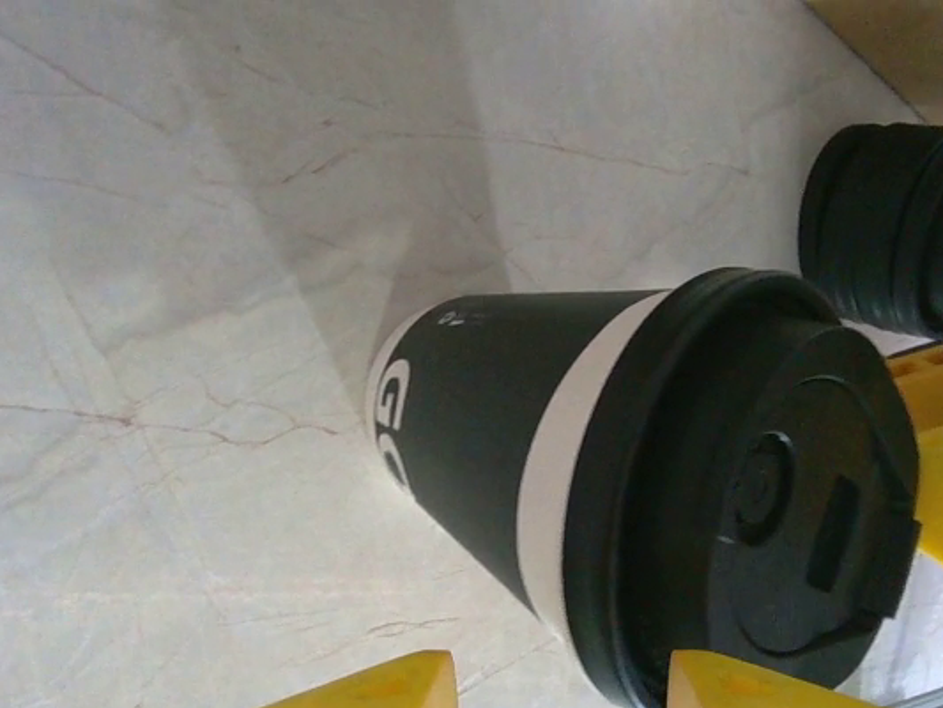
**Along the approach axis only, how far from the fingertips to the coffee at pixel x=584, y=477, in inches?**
approximately 1.0 in

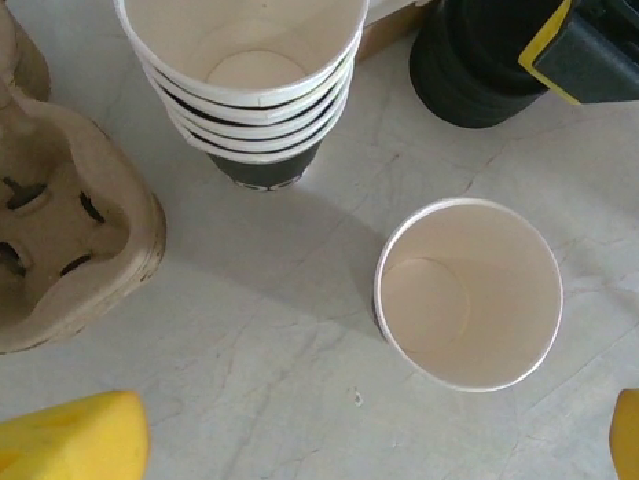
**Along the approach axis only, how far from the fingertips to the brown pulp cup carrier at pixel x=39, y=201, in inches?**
approximately 7.7 in

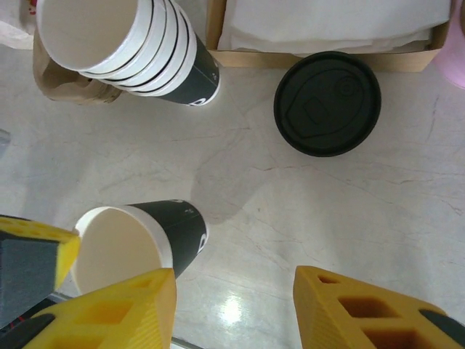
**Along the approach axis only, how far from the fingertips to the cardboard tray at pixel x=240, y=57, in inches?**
approximately 10.2 in

